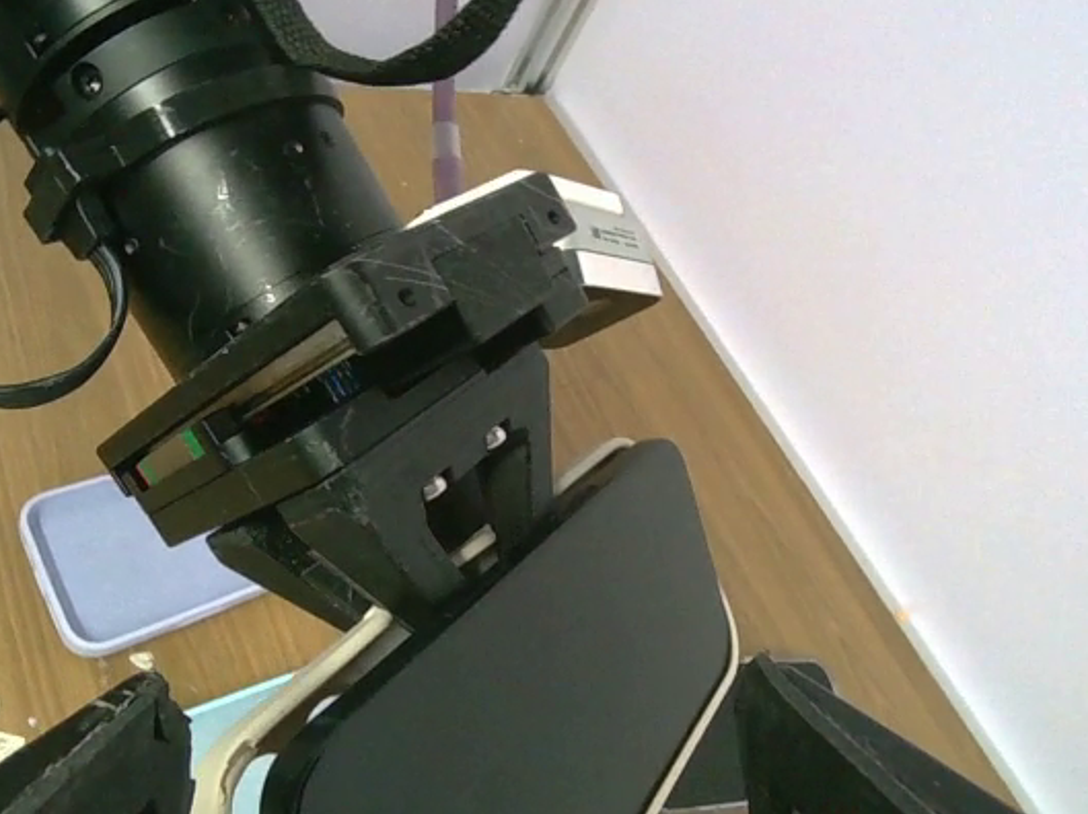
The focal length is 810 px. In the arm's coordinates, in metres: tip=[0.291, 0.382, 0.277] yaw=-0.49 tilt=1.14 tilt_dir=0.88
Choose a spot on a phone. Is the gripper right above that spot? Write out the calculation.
Phone: pixel (710, 786)
Going straight down, the gripper lands at: (367, 787)
Gap right in the picture ~ 0.241 m
Gap up in the picture ~ 0.067 m
Picture right, in the arm's axes = (cos(yaw), sin(yaw)) = (cos(-0.49), sin(-0.49)) = (0.882, -0.471)
Picture up, in the arm's axes = (-sin(yaw), cos(yaw)) = (0.471, 0.882)
Move = gap right * picture right + gap up * picture up = 0.241 * (0.882, -0.471) + 0.067 * (0.471, 0.882) = (0.244, -0.054) m
New position = tip + move = (0.291, 0.382) + (0.244, -0.054) = (0.535, 0.328) m
Distance to move = sqrt(0.244**2 + (-0.054)**2) = 0.250 m
Lined up (within 0.02 m)? 0.250 >= 0.02, so no
